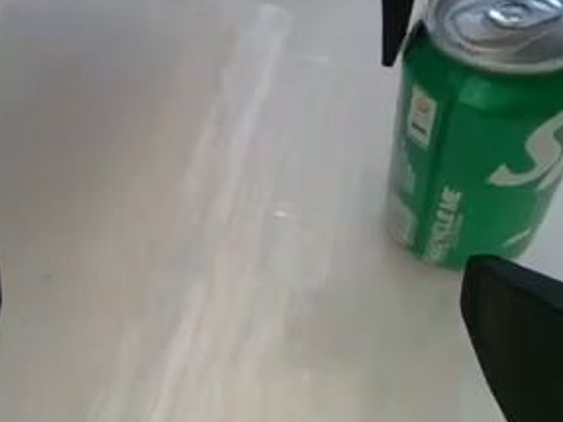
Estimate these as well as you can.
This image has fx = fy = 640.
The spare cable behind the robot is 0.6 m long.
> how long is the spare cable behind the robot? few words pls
0.6 m long
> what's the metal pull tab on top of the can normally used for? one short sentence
It's used to open the can.
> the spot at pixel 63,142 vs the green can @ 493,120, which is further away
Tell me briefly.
The spot at pixel 63,142 is more distant.
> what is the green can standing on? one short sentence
The green can is on a pale, whitish surface.
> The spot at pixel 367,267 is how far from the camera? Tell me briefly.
It's roughly 316 mm from the lens.
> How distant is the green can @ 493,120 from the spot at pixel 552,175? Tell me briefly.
It's about 45 mm.
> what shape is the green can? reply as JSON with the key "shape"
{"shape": "cylinder"}
